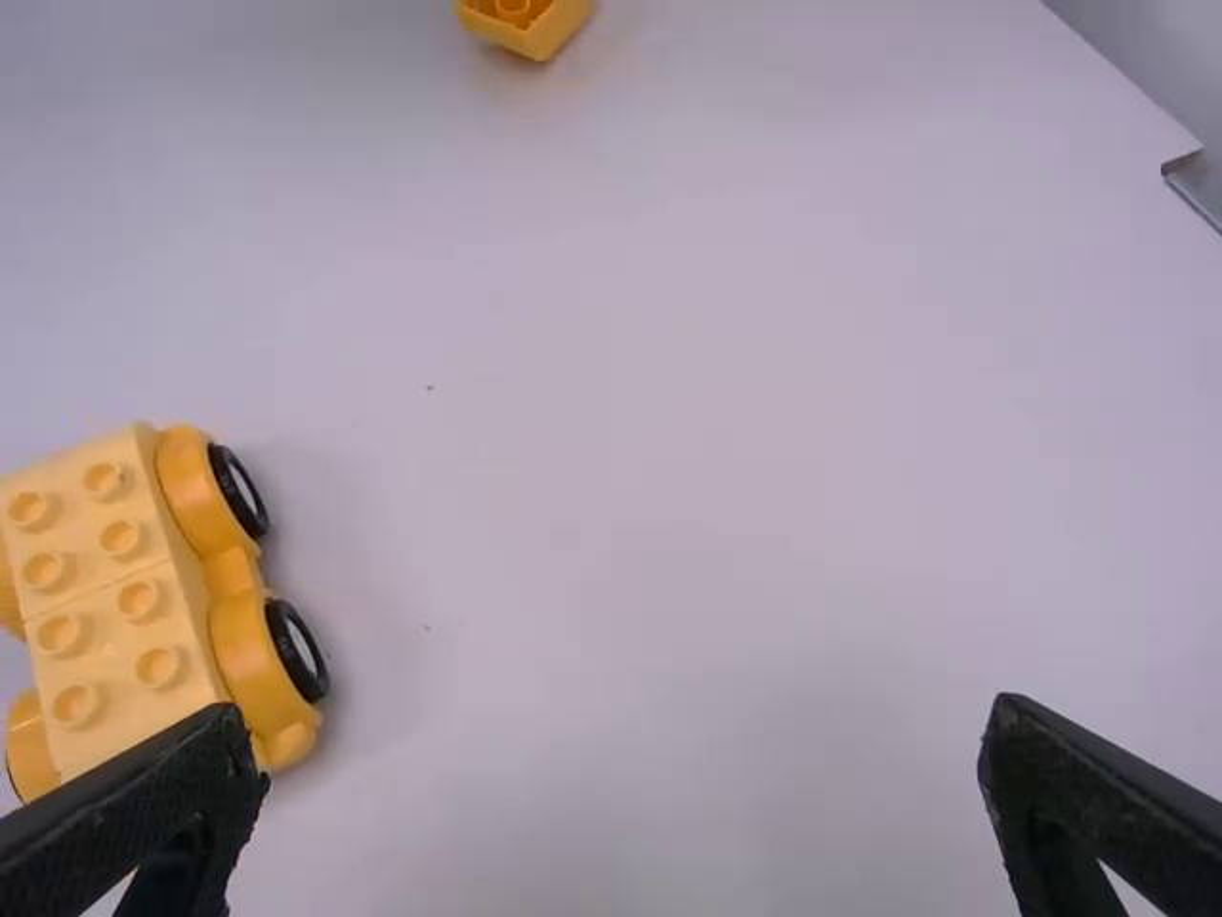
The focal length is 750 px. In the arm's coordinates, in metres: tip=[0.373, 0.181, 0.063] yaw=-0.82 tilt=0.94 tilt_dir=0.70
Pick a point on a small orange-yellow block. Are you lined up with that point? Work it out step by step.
Small orange-yellow block: at (527, 27)
Spot straight below the gripper: (594, 799)
Offset right in the picture ≈ -0.028 m
Offset up in the picture ≈ 0.268 m
Picture right, in the arm's axes = (cos(yaw), sin(yaw)) = (cos(-0.82), sin(-0.82)) = (0.682, -0.731)
Picture up, in the arm's axes = (-sin(yaw), cos(yaw)) = (0.731, 0.682)
Move = offset right * picture right + offset up * picture up = -0.028 * (0.682, -0.731) + 0.268 * (0.731, 0.682) = (0.177, 0.203) m
Goal = tip + move = (0.373, 0.181) + (0.177, 0.203) = (0.550, 0.384) m
Length of the move = sqrt(0.177^2 + 0.203^2) = 0.269 m
Lined up (within 0.02 m)? 0.269 >= 0.02, so no
